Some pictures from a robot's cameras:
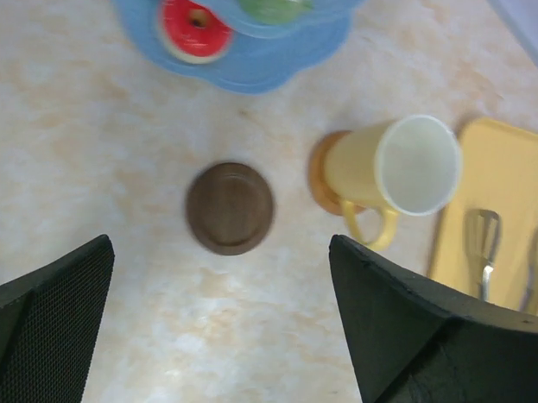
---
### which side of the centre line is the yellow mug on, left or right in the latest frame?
Right

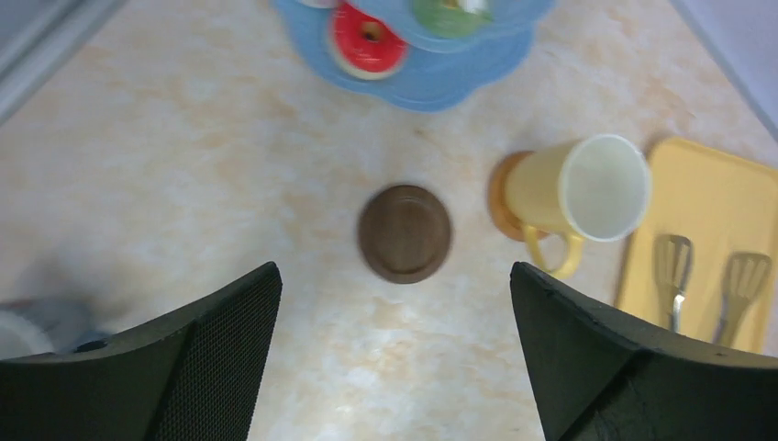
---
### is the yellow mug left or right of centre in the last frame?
Right

